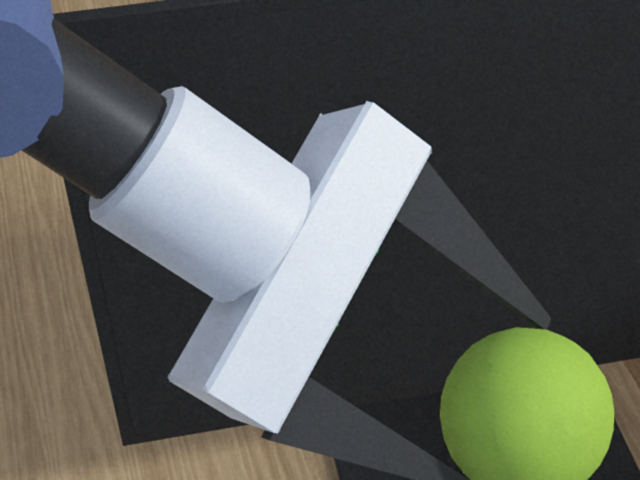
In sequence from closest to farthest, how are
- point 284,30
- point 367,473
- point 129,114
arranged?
point 129,114, point 284,30, point 367,473

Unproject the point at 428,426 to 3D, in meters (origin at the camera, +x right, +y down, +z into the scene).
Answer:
(0.084, 0.144, 0.889)

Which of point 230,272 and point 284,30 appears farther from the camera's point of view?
point 284,30

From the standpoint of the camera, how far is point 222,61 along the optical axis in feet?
1.805

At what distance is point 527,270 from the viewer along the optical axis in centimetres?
69.9

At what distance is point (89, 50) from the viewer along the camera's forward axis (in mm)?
417

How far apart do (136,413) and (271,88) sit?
0.832ft

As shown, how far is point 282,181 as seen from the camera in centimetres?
43.7

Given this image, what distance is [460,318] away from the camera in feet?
2.354

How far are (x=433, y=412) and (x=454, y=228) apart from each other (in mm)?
427

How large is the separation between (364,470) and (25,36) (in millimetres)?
551

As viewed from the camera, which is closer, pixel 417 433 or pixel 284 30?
pixel 284 30

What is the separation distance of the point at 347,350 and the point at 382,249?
86 mm

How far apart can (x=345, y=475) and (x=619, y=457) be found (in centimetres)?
20.6

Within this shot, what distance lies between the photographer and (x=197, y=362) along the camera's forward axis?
44.8 cm

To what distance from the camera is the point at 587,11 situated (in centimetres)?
57.3

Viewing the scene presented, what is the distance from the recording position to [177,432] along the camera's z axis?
740 mm

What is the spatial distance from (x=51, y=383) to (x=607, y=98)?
52.7cm

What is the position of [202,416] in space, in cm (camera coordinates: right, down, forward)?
(-7.5, 11.2, 73.3)

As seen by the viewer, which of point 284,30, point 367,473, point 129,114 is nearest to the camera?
point 129,114

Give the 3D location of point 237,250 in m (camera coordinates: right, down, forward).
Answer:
(-0.031, 0.004, 0.428)

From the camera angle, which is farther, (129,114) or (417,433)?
(417,433)

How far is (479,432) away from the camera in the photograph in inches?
18.92
